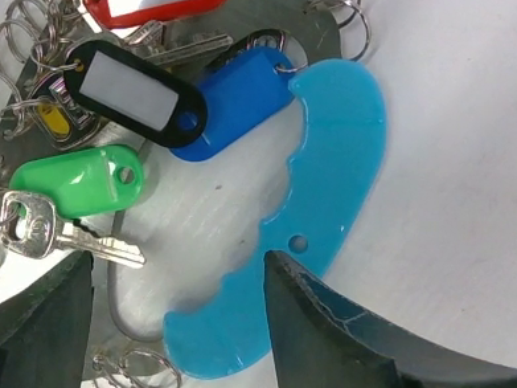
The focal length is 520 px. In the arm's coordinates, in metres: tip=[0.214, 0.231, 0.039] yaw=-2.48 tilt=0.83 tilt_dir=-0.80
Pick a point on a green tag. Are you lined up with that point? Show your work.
Green tag: pixel (95, 180)
Spot straight below the gripper: (189, 244)
Offset right in the image ≈ -0.030 m
Offset up in the image ≈ 0.022 m
Image right, in the arm's axes = (cos(yaw), sin(yaw)) = (cos(-2.48), sin(-2.48)) = (-0.789, -0.614)
Image up, in the arm's axes = (-sin(yaw), cos(yaw)) = (0.614, -0.789)
Move = offset right * image right + offset up * image up = -0.030 * (-0.789, -0.614) + 0.022 * (0.614, -0.789) = (0.037, 0.001) m
Target = tip + move = (0.214, 0.231) + (0.037, 0.001) = (0.251, 0.232) m
Distance to move = sqrt(0.037^2 + 0.001^2) = 0.037 m
Lined up (within 0.02 m)? 0.037 >= 0.02, so no
